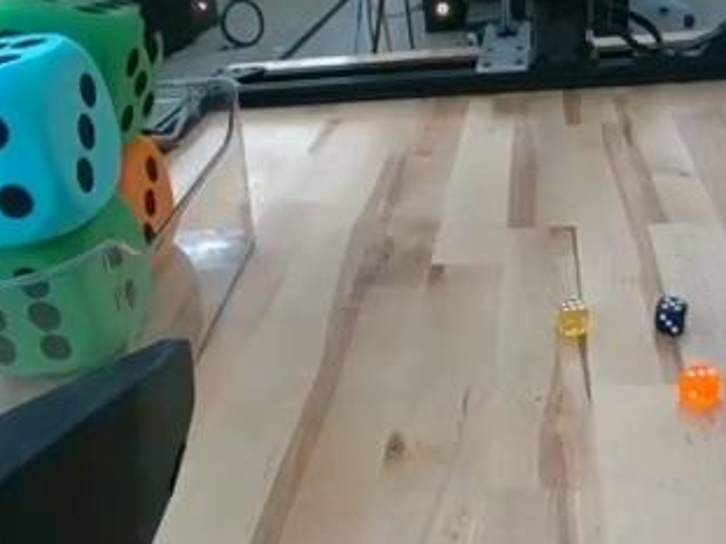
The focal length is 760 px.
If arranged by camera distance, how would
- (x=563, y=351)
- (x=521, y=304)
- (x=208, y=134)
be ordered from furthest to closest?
(x=208, y=134) → (x=521, y=304) → (x=563, y=351)

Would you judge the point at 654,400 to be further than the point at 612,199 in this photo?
No

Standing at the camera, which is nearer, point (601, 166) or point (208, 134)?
point (601, 166)

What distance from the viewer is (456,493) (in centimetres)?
30.2

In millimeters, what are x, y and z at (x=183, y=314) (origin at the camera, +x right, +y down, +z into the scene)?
(-104, 24, 449)

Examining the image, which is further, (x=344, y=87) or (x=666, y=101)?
(x=344, y=87)

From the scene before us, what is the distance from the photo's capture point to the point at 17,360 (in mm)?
380

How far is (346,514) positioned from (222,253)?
0.248 m

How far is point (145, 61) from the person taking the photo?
42.5 centimetres

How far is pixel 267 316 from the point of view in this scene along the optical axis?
434 millimetres

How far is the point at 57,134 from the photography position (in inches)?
12.99

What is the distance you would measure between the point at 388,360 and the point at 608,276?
0.448 ft

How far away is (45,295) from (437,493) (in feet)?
0.645

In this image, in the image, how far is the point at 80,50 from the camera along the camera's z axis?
0.357m

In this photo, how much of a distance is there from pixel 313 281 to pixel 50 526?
38.8 cm

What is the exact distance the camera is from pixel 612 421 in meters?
0.322

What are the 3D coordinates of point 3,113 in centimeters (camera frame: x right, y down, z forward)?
(-14.7, -6.5, 31.3)

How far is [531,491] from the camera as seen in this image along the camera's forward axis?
0.975ft

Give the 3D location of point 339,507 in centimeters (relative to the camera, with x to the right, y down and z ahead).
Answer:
(-0.9, 9.3, 30.5)

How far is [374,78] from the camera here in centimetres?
76.3

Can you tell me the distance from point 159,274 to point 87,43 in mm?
164

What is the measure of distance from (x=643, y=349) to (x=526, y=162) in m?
0.243

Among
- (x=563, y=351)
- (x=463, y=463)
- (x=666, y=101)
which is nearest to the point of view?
(x=463, y=463)
